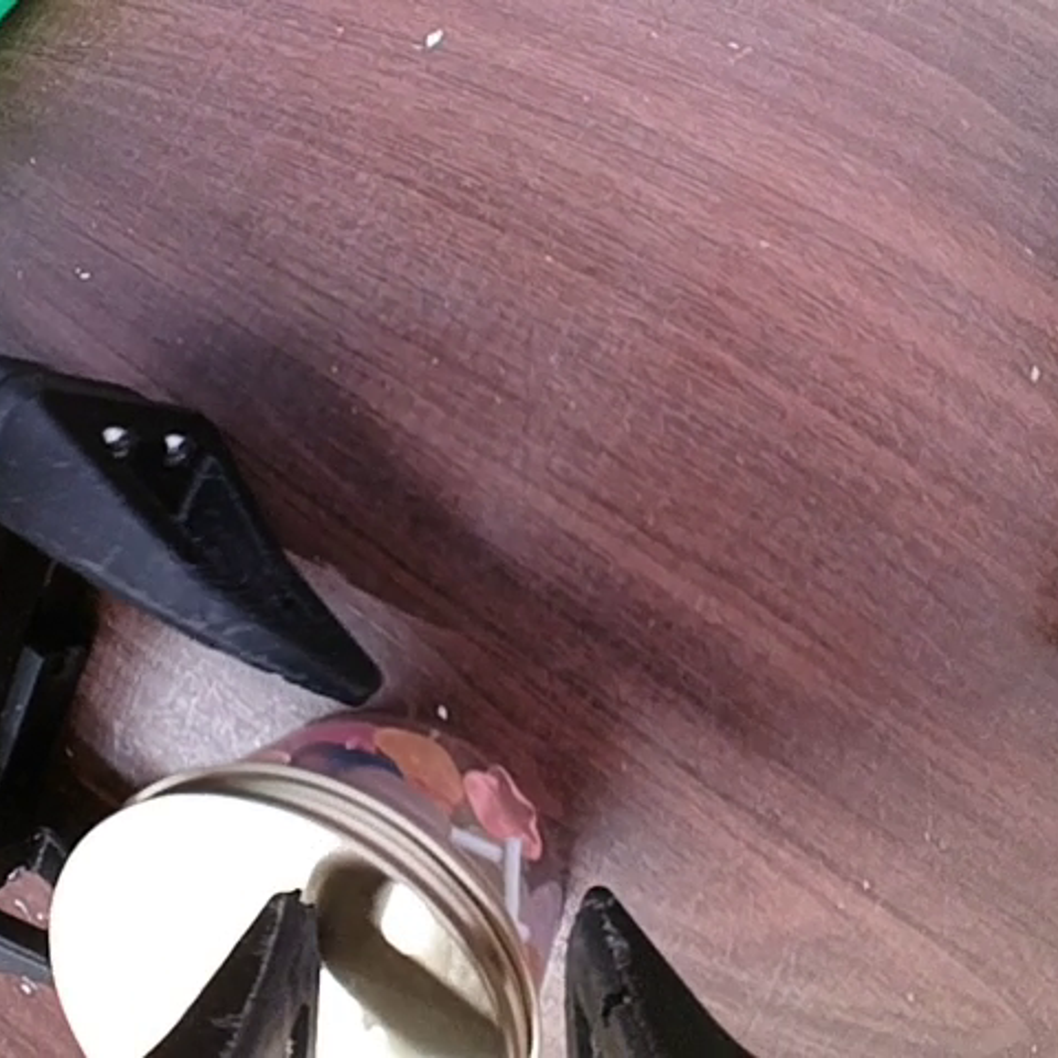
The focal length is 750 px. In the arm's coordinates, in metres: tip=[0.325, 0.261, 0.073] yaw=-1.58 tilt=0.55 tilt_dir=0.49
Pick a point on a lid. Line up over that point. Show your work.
Lid: at (175, 876)
Spot straight below the gripper: (439, 925)
Error right in the picture ≈ -0.041 m
Error up in the picture ≈ 0.003 m
Picture right, in the arm's axes = (cos(yaw), sin(yaw)) = (cos(-1.58), sin(-1.58)) = (-0.009, -1.000)
Picture up, in the arm's axes = (-sin(yaw), cos(yaw)) = (1.000, -0.009)
Move = error right × picture right + error up × picture up = -0.041 × (-0.009, -1.000) + 0.003 × (1.000, -0.009) = (0.003, 0.041) m
Target = tip + move = (0.325, 0.261) + (0.003, 0.041) = (0.328, 0.302) m
Distance to move = √(0.003² + 0.041²) = 0.041 m
Lined up to begin with (within 0.02 m)? 0.041 ≥ 0.02, so no
